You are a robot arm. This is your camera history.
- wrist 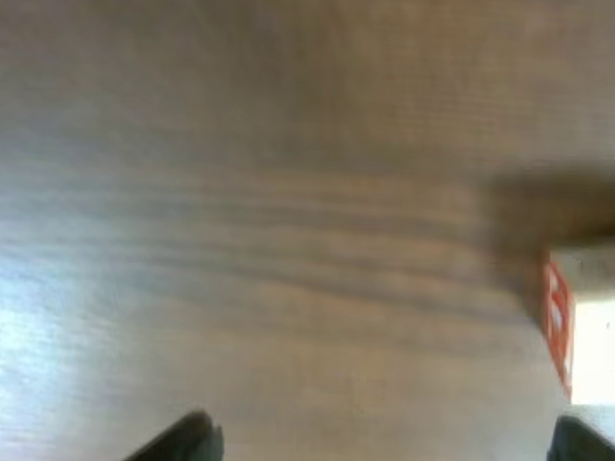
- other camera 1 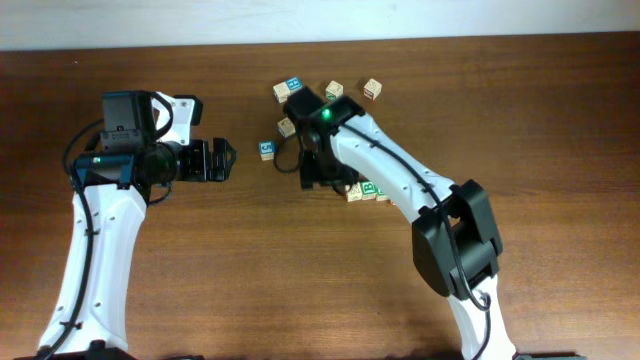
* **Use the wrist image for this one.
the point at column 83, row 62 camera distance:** 153 millimetres.
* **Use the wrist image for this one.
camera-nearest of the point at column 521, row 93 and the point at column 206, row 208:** The point at column 521, row 93.
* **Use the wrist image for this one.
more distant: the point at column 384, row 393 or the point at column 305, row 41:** The point at column 384, row 393.
